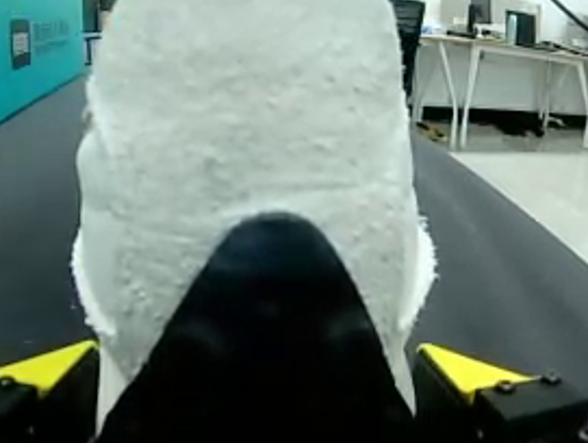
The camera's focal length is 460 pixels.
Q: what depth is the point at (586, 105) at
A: roughly 3101 millimetres
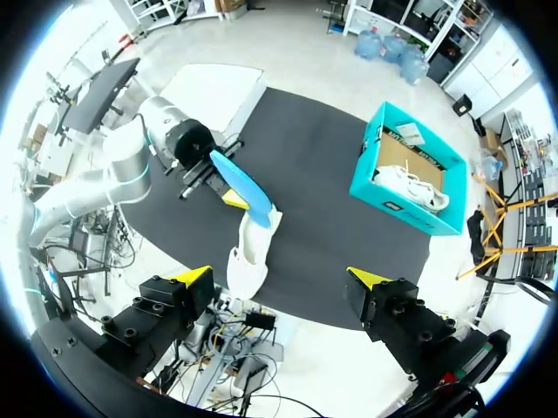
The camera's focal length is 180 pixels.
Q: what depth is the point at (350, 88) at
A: roughly 1478 millimetres
